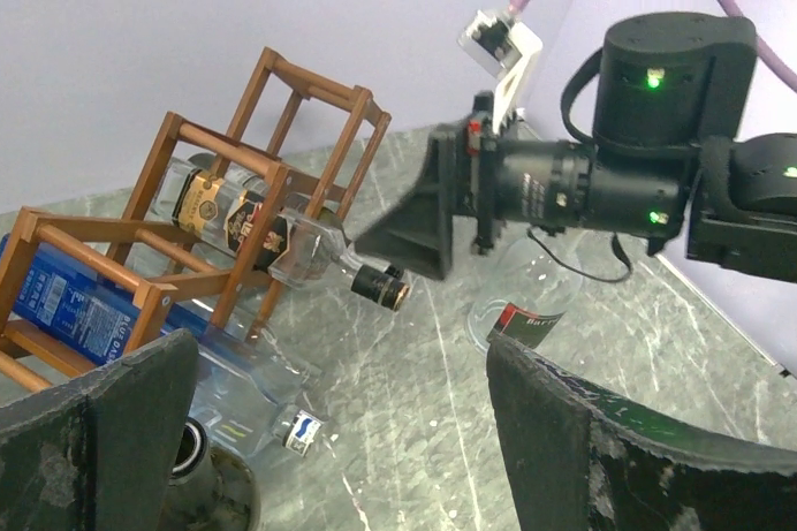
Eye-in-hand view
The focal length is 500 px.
Someone who gets it right says the dark label located at (523, 325) is on which side of the gripper in the camera view, right or left?
=> right
Counting everything to the gripper's right as seen by the camera, is the bottle located at (530, 288) one of the things counted?
=> yes
